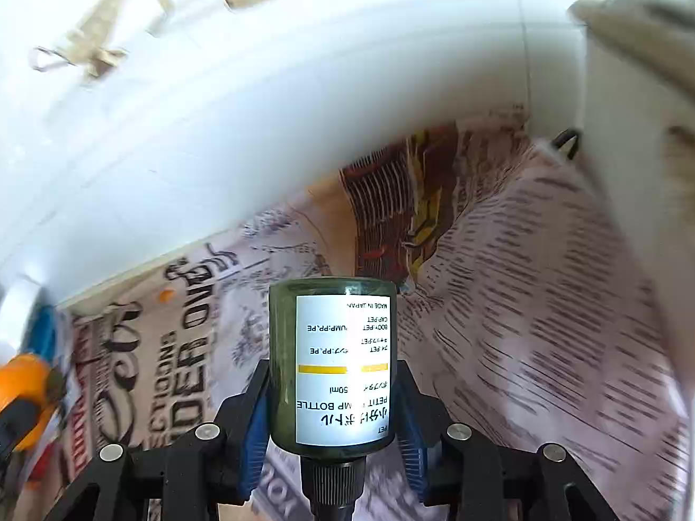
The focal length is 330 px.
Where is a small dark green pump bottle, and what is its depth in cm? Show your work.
Position in the image: (333, 328)
Edge pixels: (270, 410), (391, 408)
Span in pixels = √((391 − 270)² + (410 − 408)²) = 121 px
Real span ≈ 3.6 cm
Depth = focal length × real span ÷ span in pixels = 330 × 3.6 ÷ 121 = 9.8 cm
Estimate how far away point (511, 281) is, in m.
0.15
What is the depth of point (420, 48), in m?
0.20
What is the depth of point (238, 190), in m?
0.31
